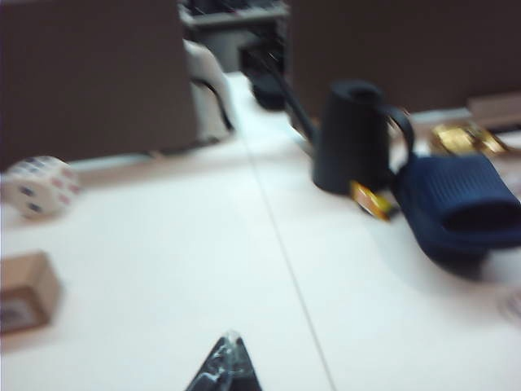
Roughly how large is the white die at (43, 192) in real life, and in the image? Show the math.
Actual span ~ 10.9 cm
Opposite edges: (37, 156), (47, 214)
Span in the image = sqrt((47 - 37)**2 + (214 - 156)**2) = 59 px
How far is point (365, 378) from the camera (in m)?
0.350
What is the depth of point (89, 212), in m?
0.644
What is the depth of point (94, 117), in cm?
73.8
